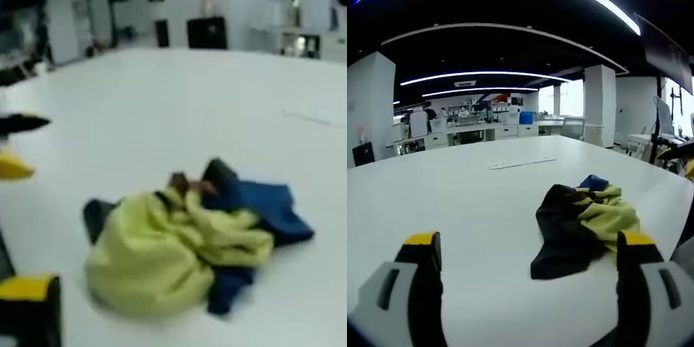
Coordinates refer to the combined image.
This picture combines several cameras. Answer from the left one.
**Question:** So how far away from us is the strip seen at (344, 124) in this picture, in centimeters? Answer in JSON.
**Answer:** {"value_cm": 51.0}

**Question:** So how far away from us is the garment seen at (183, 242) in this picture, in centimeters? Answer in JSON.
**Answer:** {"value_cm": 26.6}

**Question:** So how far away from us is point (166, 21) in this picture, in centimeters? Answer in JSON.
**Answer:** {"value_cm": 321.4}

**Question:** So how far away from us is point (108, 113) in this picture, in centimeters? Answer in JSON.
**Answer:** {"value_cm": 75.6}

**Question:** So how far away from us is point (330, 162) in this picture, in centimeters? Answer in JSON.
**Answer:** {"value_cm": 40.8}

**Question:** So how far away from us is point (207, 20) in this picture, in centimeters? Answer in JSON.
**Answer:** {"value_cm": 256.3}

